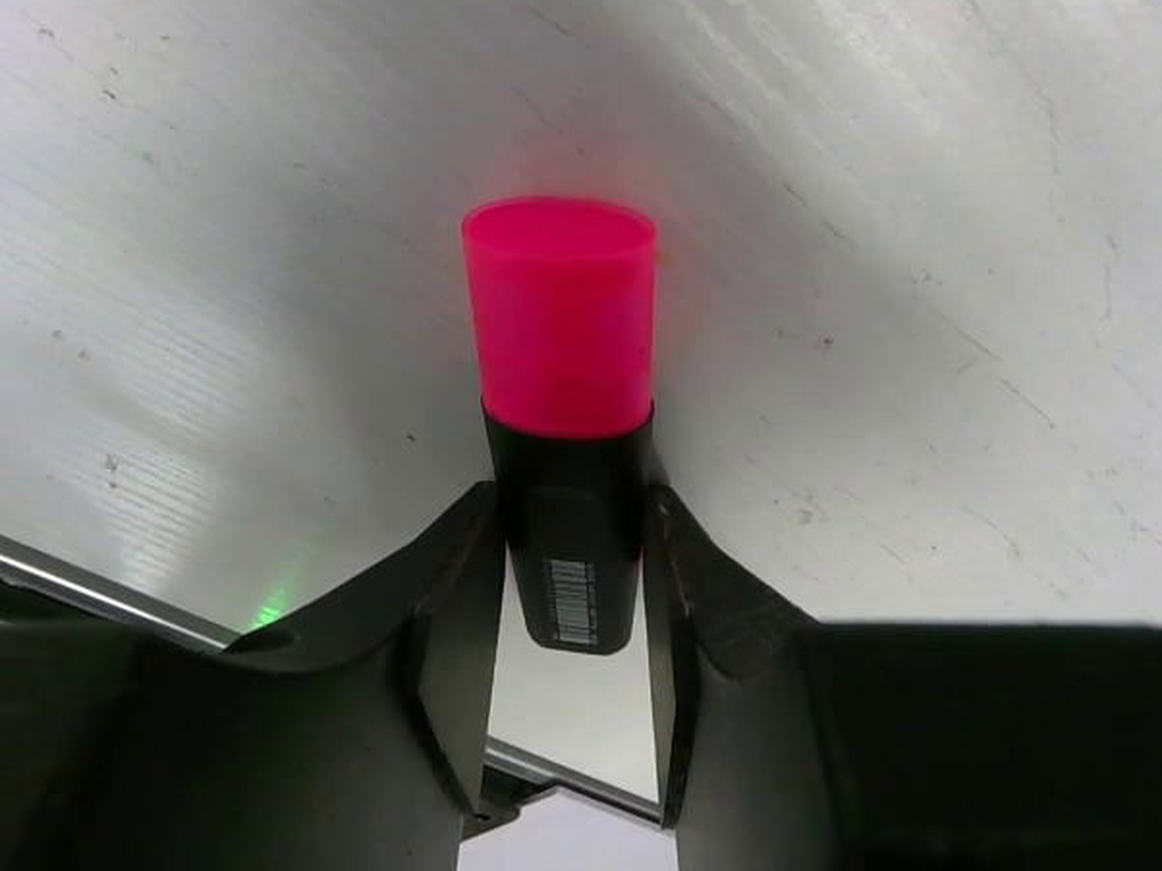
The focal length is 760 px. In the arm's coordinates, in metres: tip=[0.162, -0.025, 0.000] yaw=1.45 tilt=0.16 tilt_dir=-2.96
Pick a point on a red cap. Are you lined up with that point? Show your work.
Red cap: pixel (560, 267)
Where the gripper would land: (575, 500)
Gap right in the picture ≈ 0.001 m
Gap up in the picture ≈ 0.063 m
Picture right, in the arm's axes = (cos(yaw), sin(yaw)) = (cos(1.45), sin(1.45)) = (0.121, 0.993)
Picture up, in the arm's axes = (-sin(yaw), cos(yaw)) = (-0.993, 0.121)
Move = gap right * picture right + gap up * picture up = 0.001 * (0.121, 0.993) + 0.063 * (-0.993, 0.121) = (-0.062, 0.009) m
New position = tip + move = (0.162, -0.025) + (-0.062, 0.009) = (0.100, -0.016) m
Distance to move = sqrt((-0.062)^2 + 0.009^2) = 0.063 m
Lined up (within 0.02 m)? 0.063 >= 0.02, so no
